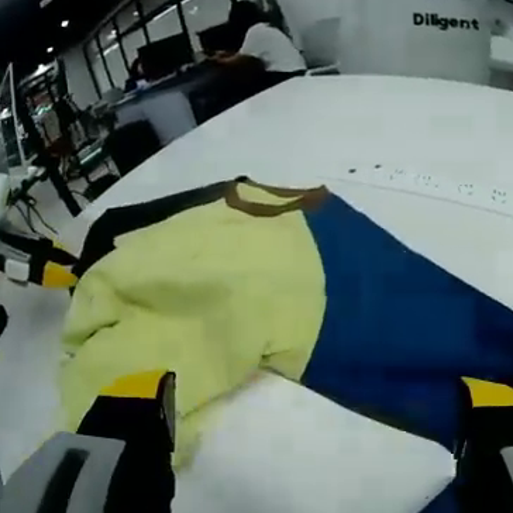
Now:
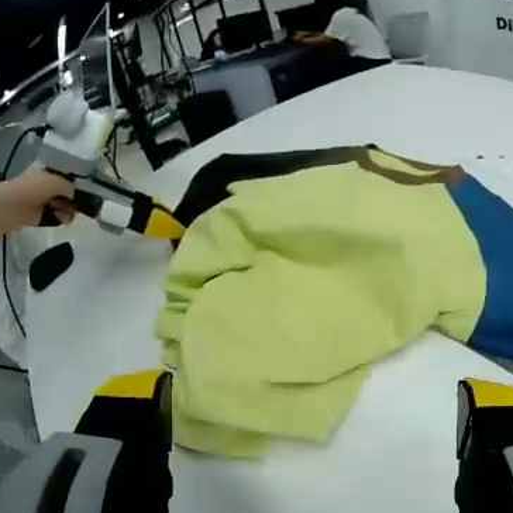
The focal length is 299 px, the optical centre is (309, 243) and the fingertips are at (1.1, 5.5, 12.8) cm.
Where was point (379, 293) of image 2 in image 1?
[220, 338]
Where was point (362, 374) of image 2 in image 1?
[199, 418]
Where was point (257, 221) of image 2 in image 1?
[120, 279]
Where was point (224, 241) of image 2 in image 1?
[98, 299]
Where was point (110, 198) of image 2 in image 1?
[12, 256]
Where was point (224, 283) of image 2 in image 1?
[99, 340]
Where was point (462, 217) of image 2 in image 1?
[315, 245]
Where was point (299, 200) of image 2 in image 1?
[161, 251]
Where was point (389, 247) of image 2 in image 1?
[235, 289]
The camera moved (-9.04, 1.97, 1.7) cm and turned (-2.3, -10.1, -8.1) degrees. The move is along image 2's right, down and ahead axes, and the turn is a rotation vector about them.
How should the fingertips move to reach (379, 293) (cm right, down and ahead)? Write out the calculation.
In image 1: (220, 338)
Lens distortion: too large to triangulate
Depth by eye ≈ 20.8 cm
Right of the camera ≈ 5.0 cm
Down from the camera ≈ 3.6 cm
From the fingertips = (right, down, depth) - fingertips = (5.0, 3.6, 20.8) - (1.1, 5.5, 12.8) = (3.9, -1.9, 8.0) cm
Would the fingertips close on that exact spot? no
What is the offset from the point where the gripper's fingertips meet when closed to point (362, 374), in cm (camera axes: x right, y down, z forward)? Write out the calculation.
In image 1: (199, 418)
Lens distortion: too large to triangulate
Depth by eye ≈ 17.3 cm
Right of the camera ≈ 3.3 cm
Down from the camera ≈ 8.2 cm
From the fingertips = (right, down, depth) - fingertips = (3.3, 8.2, 17.3) - (1.1, 5.5, 12.8) = (2.2, 2.7, 4.5) cm
Would the fingertips close on that exact spot? no
